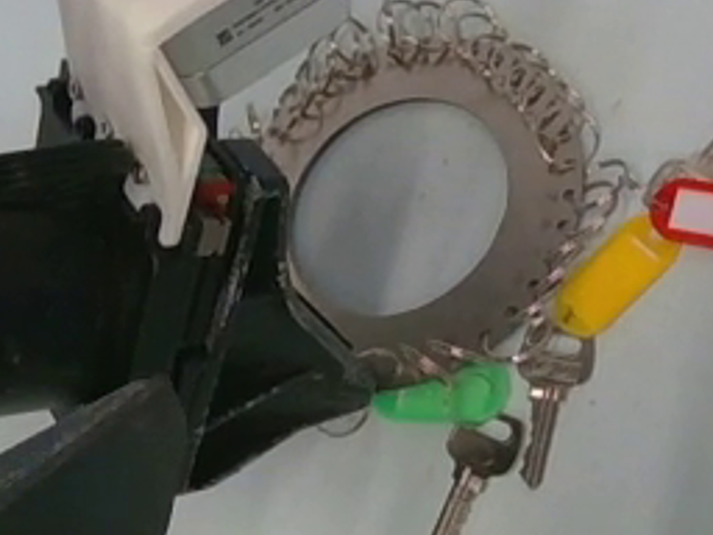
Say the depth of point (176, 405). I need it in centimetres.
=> About 15.3cm.
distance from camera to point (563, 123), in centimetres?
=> About 37.1cm from the camera.
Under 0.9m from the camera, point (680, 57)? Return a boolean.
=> True
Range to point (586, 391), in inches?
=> I'd estimate 13.2in.
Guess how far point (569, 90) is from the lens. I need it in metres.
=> Approximately 0.377m.
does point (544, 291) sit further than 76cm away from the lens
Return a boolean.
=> False
